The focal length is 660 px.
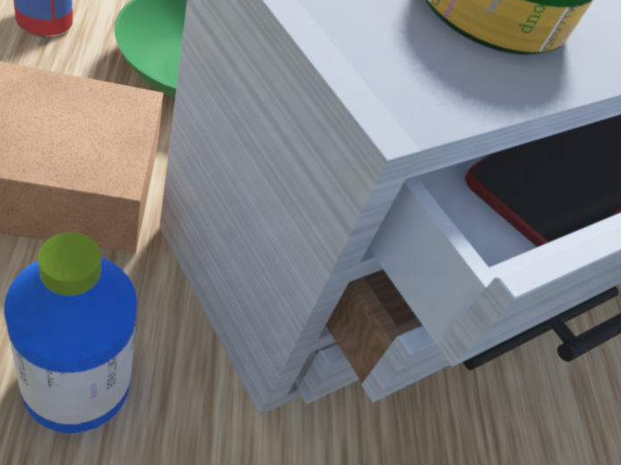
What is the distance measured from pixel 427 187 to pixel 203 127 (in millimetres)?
141

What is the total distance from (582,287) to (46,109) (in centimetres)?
39.0

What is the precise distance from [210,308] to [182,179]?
97 mm

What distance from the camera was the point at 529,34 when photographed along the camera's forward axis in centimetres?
31.6

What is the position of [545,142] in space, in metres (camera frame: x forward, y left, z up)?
(0.410, -0.145, 0.056)

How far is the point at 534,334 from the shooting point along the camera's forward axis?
49.3cm

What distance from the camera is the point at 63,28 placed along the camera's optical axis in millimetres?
633

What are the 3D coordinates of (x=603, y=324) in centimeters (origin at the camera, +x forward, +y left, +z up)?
(40.6, -18.0, -5.6)

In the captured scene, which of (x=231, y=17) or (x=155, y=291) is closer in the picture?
(x=231, y=17)

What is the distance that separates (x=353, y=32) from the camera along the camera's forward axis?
306mm

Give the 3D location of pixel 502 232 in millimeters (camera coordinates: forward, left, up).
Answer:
(363, -105, 0)

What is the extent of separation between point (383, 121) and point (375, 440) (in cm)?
27.5

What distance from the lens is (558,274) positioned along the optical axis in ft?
0.891

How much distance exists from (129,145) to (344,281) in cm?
23.4

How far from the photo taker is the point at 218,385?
46.0 centimetres

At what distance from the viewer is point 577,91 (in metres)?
0.324

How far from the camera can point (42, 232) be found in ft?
1.600

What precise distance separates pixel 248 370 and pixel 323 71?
0.239m

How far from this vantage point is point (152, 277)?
19.68 inches
